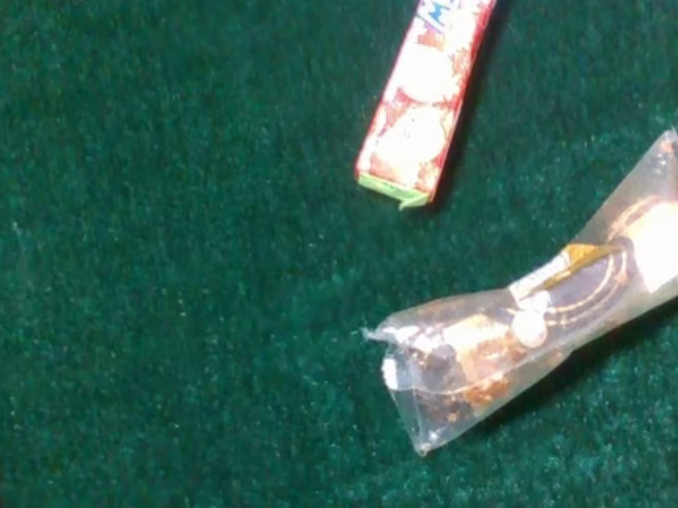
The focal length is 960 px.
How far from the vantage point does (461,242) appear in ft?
1.159

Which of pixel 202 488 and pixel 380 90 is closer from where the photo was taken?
pixel 202 488

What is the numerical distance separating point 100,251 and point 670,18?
24.0 cm

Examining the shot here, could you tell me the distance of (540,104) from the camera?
370 mm

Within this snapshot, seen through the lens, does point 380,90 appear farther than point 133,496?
Yes

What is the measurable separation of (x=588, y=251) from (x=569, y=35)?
0.099 meters

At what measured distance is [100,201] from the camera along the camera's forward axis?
35.3 cm

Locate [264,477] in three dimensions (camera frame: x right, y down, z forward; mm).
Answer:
(-25, 76, 328)

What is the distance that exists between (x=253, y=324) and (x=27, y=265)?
0.083 m

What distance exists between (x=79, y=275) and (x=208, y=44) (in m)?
0.102

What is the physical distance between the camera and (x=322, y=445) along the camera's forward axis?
33.2 cm

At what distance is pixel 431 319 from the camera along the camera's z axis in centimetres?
30.9

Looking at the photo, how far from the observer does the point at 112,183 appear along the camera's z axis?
0.355 meters

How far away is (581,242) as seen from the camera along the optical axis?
1.106 ft

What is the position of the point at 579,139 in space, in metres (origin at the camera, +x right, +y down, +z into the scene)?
(0.092, -0.044, 0.366)

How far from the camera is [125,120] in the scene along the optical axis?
1.189ft

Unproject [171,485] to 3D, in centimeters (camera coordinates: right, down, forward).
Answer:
(-5.7, 7.8, 32.7)

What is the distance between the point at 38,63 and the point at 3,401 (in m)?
0.128

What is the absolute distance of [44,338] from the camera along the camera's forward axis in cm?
33.9

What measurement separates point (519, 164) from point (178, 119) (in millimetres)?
130
